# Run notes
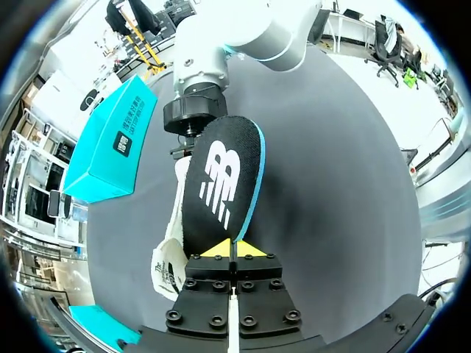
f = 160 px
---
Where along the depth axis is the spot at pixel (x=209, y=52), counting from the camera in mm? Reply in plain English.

Measured from the camera, the spot at pixel (x=209, y=52) is 185 mm away.

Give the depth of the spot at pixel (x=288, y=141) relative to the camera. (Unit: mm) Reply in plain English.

The distance between the lens and the spot at pixel (x=288, y=141) is 274 mm.

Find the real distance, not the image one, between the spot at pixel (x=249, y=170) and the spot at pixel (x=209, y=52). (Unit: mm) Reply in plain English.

The distance separating the spot at pixel (x=249, y=170) and the spot at pixel (x=209, y=52) is roughly 220 mm.

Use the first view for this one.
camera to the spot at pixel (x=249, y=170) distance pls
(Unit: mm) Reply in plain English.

From where the picture was taken, the spot at pixel (x=249, y=170) is about 107 mm away.

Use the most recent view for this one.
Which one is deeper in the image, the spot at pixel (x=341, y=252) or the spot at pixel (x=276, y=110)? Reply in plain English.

Looking at the spot at pixel (x=276, y=110) and the spot at pixel (x=341, y=252), the one further back is the spot at pixel (x=276, y=110).

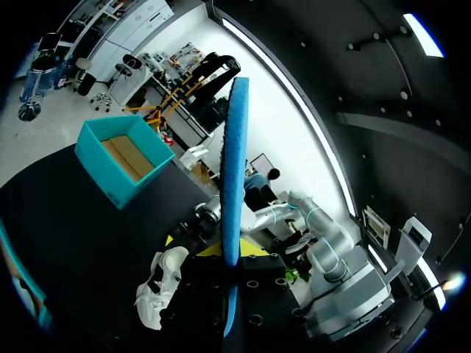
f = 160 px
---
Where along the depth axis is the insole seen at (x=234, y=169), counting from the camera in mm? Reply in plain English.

The range from the camera to the insole seen at (x=234, y=169) is 60 mm.

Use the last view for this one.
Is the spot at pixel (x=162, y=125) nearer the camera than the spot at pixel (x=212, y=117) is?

yes

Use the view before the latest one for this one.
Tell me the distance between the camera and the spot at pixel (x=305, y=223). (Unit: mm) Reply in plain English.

The spot at pixel (x=305, y=223) has a depth from the camera of 218 mm.

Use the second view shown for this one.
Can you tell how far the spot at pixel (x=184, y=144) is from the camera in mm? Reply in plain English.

The depth of the spot at pixel (x=184, y=144) is 3133 mm.

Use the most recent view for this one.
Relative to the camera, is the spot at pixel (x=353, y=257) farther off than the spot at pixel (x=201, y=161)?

no

